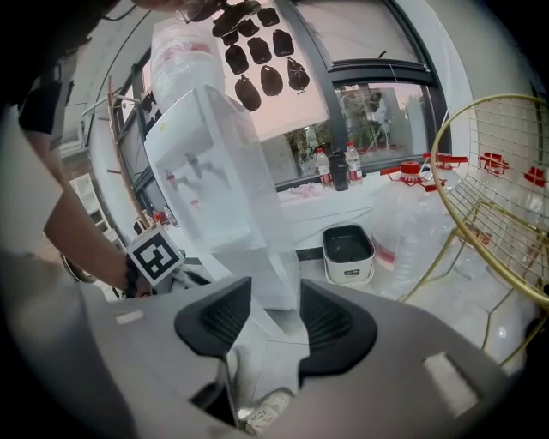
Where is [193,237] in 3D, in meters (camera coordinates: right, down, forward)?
(-0.304, 0.080, 0.416)

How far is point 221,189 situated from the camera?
1.089 feet

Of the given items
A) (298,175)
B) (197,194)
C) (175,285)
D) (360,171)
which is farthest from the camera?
(298,175)

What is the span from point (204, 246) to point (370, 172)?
987 mm

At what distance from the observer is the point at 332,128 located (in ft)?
2.116

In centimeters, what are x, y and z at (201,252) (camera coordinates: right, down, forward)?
(-28.4, 13.7, 43.1)

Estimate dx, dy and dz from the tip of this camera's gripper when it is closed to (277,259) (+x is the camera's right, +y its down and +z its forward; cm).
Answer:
(0.7, 9.7, 32.4)

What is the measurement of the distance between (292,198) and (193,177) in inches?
19.38

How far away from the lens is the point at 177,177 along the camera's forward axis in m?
0.337

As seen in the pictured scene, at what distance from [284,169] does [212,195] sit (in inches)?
27.88

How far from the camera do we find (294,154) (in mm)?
880

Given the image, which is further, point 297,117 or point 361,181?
point 297,117

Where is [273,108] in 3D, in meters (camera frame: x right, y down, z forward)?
(-0.029, -0.712, 0.714)

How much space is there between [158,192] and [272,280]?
5.652 feet

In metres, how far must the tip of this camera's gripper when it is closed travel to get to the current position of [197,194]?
0.365

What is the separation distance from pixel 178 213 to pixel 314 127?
0.908m

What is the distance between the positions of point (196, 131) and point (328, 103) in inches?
29.19

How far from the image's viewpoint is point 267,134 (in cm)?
81.1

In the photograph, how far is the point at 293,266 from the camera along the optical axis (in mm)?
587

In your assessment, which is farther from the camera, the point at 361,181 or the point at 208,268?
the point at 361,181

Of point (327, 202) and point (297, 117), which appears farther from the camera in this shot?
point (297, 117)

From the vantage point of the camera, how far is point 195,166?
0.269 m

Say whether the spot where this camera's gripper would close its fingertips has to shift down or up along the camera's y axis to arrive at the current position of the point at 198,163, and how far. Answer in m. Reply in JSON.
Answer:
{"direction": "up", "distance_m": 0.180}

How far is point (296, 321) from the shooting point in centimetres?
47.0

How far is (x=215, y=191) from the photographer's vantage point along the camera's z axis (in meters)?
0.340

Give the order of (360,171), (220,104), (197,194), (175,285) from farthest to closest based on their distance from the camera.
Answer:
1. (360,171)
2. (197,194)
3. (220,104)
4. (175,285)

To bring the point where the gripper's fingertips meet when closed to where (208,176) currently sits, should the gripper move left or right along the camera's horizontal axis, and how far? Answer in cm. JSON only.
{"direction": "left", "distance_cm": 18.1}
